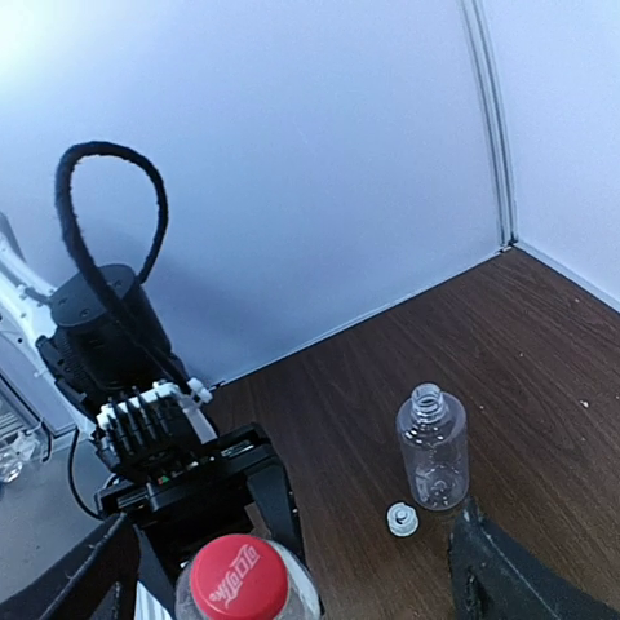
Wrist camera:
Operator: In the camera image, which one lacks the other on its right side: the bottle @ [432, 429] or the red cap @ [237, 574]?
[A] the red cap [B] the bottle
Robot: [B]
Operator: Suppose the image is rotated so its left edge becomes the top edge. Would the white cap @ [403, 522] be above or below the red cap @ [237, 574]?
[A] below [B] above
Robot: [A]
